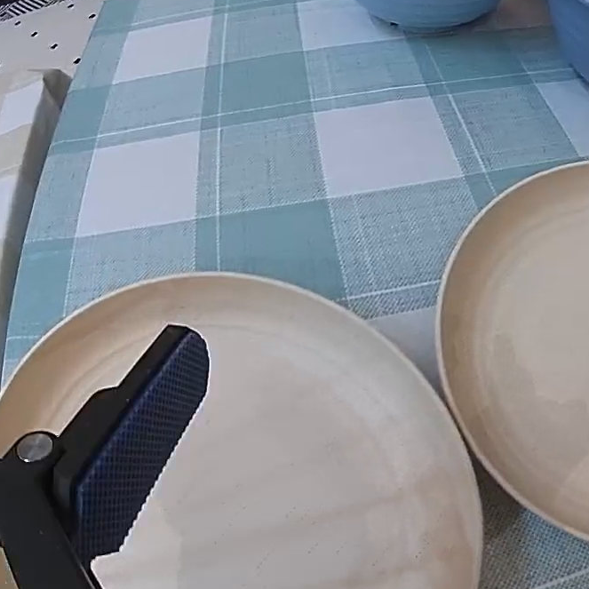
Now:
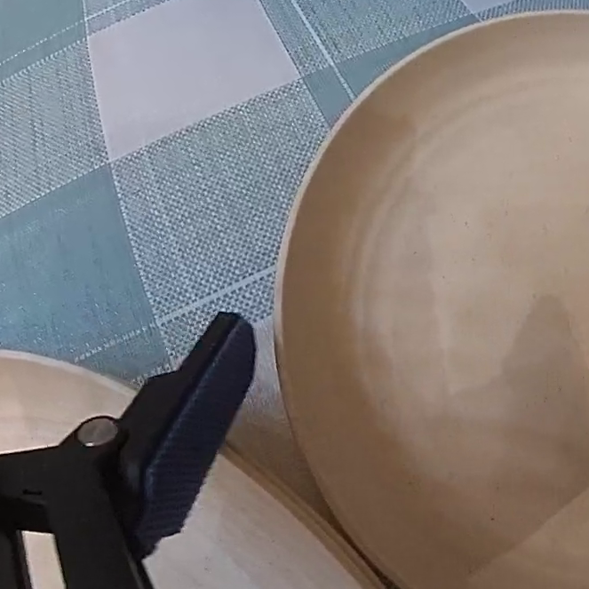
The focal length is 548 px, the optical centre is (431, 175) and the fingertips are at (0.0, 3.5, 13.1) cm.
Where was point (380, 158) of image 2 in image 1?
[510, 230]
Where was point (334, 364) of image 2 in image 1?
[463, 338]
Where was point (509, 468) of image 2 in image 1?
[559, 425]
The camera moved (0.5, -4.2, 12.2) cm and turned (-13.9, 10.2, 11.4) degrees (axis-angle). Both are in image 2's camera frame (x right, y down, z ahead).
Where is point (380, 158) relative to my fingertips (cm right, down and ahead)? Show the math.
Same point in image 1: (510, 230)
Lens distortion: small
Corrected for the turn = (510, 230) rotated by (13.9, -10.2, -11.4) degrees = (408, 90)
Shift in y = 90 - 158 = -68 px
Pixels from centre = 90 - 175 = -85 px
Depth = (focal length * move down - pixels from centre * move ahead) / shift = (548 * (-4.2) - (-85) * 12.2) / (-68) = (-2301.6 - (-1037)) / (-68) = -1264.6 / (-68) = 18.6 cm
Right of the camera = (x - centre x) * depth / focal length = (380 - 431) * 18.6 / 548 = -1.7 cm
Down from the camera = (y - centre y) * depth / focal length = (158 - 175) * 18.6 / 548 = -0.6 cm
From the fingertips = (right, down, depth) - fingertips = (-1.7, -0.6, 18.6) - (0.0, 3.5, 13.1) = (-1.7, -4.1, 5.5) cm
Between the fingers? no
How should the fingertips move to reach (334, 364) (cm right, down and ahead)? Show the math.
Same point in image 1: (463, 338)
Lens distortion: small
Corrected for the turn = (463, 338) rotated by (13.9, -10.2, -11.4) degrees = (383, 202)
Shift in y = 202 - 364 = -162 px
Pixels from centre = 202 - 175 = 27 px
Depth = (focal length * move down - pixels from centre * move ahead) / shift = (548 * (-4.2) - 27 * 12.2) / (-162) = (-2301.6 - 329.4) / (-162) = -2631 / (-162) = 16.2 cm
Right of the camera: about -3.0 cm
Down from the camera: about 5.9 cm
From the fingertips = (right, down, depth) - fingertips = (-3.0, 5.9, 16.2) - (0.0, 3.5, 13.1) = (-3.0, 2.4, 3.1) cm
Between the fingers? no
